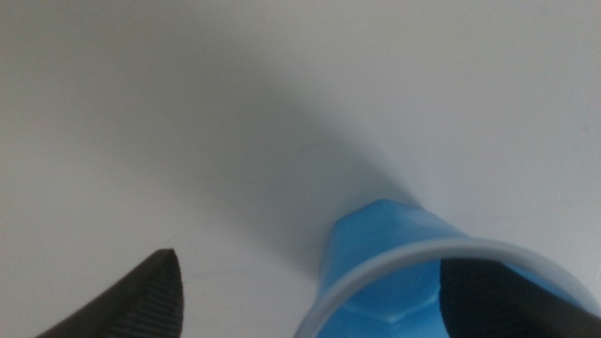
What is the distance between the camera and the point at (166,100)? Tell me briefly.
The point at (166,100) appears at a camera distance of 154 millimetres.
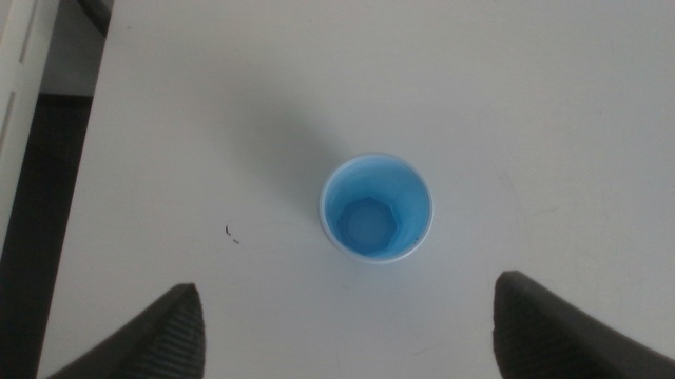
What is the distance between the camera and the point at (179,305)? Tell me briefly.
The point at (179,305) appears at a camera distance of 103 millimetres.
